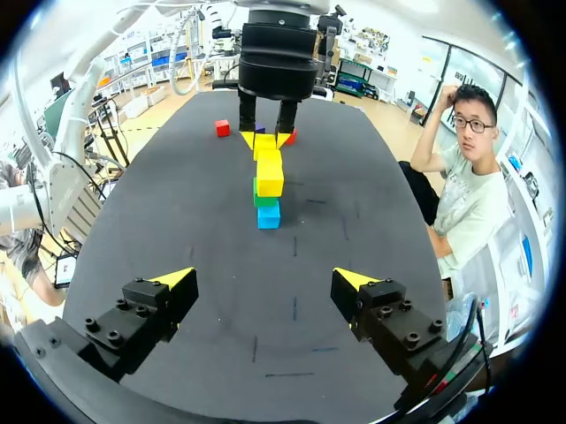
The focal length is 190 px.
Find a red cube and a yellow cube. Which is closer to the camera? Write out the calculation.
Red cube: at (223, 125), depth ≈ 40.1 cm
Yellow cube: at (263, 141), depth ≈ 25.7 cm
Compare the depths: 25.7 < 40.1
Closer: yellow cube
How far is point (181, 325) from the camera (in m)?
0.179
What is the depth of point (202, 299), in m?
0.205
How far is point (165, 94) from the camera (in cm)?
251.2
